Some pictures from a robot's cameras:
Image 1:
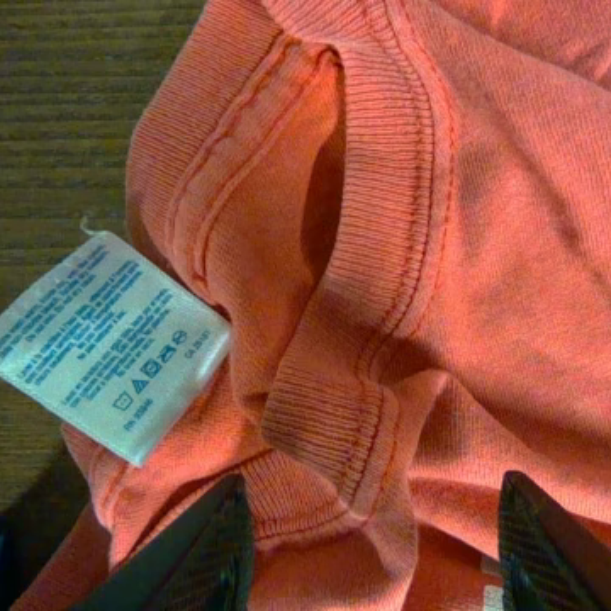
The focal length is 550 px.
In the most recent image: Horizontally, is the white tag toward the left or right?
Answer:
left
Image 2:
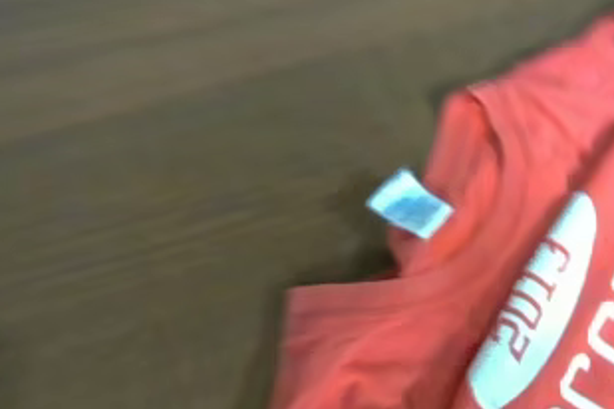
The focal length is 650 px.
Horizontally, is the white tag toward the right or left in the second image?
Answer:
right
